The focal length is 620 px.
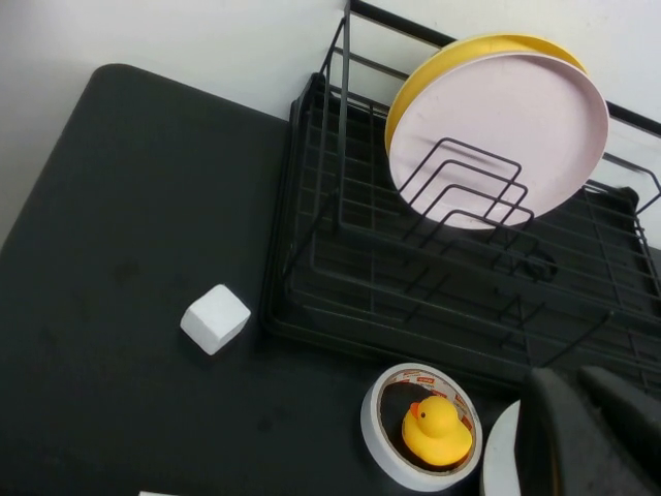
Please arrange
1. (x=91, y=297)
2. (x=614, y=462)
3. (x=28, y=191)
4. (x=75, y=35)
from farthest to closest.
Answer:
(x=28, y=191) > (x=75, y=35) > (x=91, y=297) > (x=614, y=462)

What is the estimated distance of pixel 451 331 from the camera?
565 millimetres

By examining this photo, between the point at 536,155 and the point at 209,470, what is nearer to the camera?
the point at 209,470

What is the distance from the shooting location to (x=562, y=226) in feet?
2.418

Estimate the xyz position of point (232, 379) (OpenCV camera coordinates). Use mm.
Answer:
(-71, 93, 470)

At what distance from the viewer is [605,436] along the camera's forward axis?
8.5cm

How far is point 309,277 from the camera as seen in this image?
21.21 inches

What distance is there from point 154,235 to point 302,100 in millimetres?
261

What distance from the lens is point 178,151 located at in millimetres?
606

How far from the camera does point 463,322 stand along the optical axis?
0.576 metres

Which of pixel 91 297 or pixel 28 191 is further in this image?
pixel 28 191

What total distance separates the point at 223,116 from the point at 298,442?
0.365 metres

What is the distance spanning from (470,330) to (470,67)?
0.237 m

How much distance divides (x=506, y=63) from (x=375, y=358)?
28.6cm

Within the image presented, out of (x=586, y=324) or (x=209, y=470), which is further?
(x=586, y=324)

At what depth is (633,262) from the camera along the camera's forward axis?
2.454ft

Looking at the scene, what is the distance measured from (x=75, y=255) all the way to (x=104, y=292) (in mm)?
40

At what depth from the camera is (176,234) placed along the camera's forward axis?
1.767 feet

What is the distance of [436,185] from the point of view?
0.645 metres

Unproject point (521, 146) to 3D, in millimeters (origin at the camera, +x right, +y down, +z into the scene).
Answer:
(190, -108, 613)

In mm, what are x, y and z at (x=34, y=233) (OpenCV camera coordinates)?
(-227, -18, 487)

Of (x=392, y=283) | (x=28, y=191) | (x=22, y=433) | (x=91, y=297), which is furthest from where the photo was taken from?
(x=28, y=191)

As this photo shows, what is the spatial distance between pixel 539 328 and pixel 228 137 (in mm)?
366
